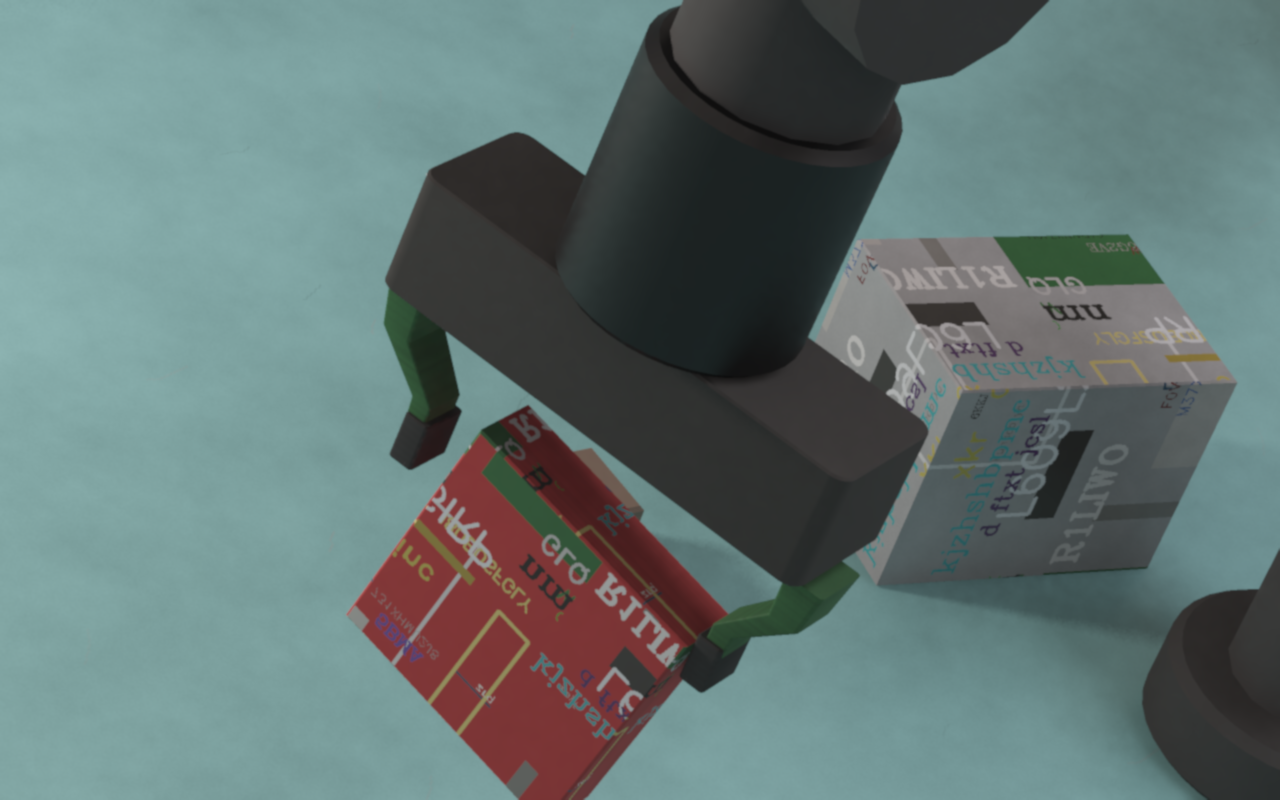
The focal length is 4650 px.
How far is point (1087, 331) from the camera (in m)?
1.75
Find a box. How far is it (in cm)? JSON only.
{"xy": [1028, 400], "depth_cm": 171.3}
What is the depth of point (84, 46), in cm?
187.0
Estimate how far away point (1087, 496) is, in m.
1.77
